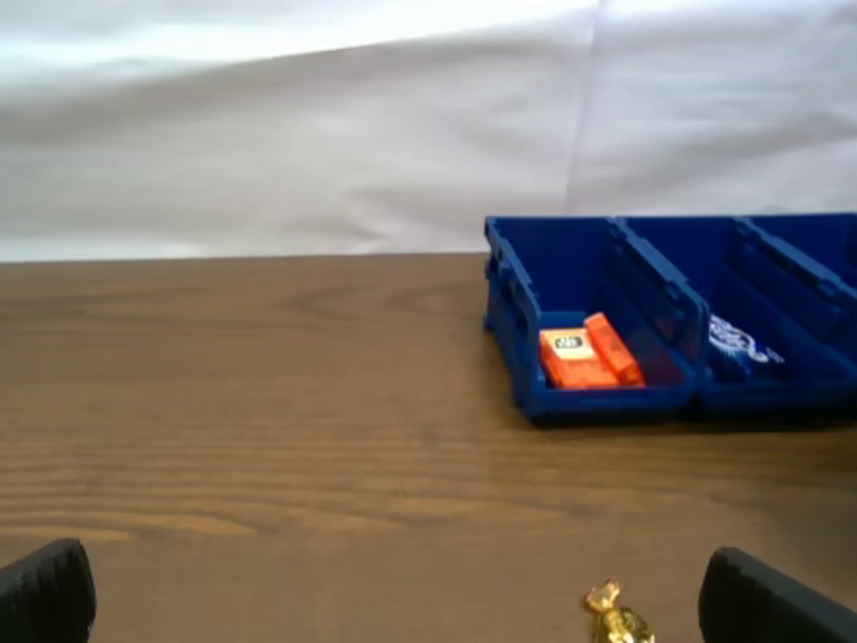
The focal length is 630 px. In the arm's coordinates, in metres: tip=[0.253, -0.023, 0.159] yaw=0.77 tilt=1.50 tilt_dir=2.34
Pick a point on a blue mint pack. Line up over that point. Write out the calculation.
Blue mint pack: pixel (741, 341)
Spot straight below the gripper: below the image
Error right in the image ≈ 0.219 m
Error up in the image ≈ 0.312 m
Image right, in the arm's axes = (cos(yaw), sin(yaw)) = (cos(0.77), sin(0.77)) = (0.718, 0.696)
Image up, in the arm's axes = (-sin(yaw), cos(yaw)) = (-0.696, 0.718)
Move = error right · image right + error up · image up = 0.219 · (0.718, 0.696) + 0.312 · (-0.696, 0.718) = (-0.060, 0.376) m
New position = tip + move = (0.253, -0.023) + (-0.060, 0.376) = (0.193, 0.353) m
Distance to move = √((-0.060)² + 0.376²) = 0.381 m
Already lined up (within 0.02 m)? 0.381 ≥ 0.02, so no
